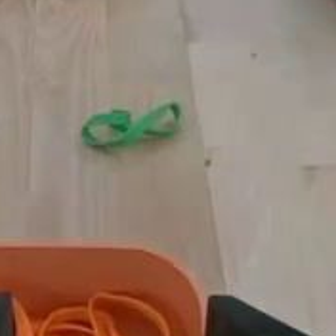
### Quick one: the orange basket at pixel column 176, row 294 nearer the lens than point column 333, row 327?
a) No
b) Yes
b

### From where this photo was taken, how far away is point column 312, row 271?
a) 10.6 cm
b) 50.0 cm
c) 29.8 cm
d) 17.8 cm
c

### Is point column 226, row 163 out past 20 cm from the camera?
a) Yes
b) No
a

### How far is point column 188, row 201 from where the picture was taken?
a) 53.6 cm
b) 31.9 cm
b

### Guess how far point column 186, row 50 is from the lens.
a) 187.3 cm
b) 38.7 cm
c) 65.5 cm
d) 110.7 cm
b

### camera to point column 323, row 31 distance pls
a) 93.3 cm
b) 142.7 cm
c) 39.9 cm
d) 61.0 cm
c

